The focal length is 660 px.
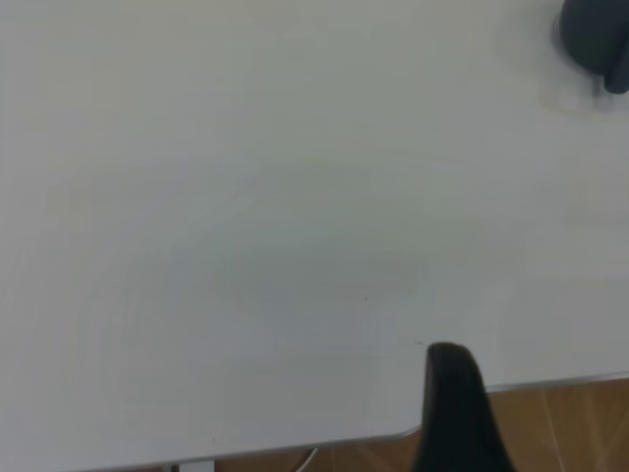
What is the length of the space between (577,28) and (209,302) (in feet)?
1.211

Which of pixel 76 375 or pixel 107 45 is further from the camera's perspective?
pixel 107 45

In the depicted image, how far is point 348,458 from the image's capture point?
50.06 inches

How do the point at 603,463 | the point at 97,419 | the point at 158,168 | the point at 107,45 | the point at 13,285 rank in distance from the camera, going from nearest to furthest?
the point at 97,419
the point at 13,285
the point at 158,168
the point at 107,45
the point at 603,463

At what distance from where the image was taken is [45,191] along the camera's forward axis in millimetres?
508

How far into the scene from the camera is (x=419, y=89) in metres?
0.548

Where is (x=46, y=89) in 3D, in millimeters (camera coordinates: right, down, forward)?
(-216, -118, 550)

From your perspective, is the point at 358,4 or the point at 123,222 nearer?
the point at 123,222

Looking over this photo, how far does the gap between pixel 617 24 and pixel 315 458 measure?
3.265ft

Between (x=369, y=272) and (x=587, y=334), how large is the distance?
6.07 inches

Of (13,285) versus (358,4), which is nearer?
(13,285)

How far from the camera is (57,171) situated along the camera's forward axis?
516 mm

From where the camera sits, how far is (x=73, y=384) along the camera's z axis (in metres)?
0.443

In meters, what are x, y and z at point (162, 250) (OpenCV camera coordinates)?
(-0.109, 0.011, 0.485)

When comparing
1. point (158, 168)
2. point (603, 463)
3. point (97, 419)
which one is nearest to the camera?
point (97, 419)

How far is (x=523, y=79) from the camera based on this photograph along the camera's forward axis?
1.809ft

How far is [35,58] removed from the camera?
1.854ft

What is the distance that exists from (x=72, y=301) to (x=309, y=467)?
906 mm

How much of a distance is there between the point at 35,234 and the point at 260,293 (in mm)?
170

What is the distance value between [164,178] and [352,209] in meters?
0.144

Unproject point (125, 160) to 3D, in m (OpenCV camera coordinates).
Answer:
(-0.145, -0.058, 0.520)

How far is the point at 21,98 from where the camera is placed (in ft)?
1.793

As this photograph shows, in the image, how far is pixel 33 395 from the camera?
0.441 metres
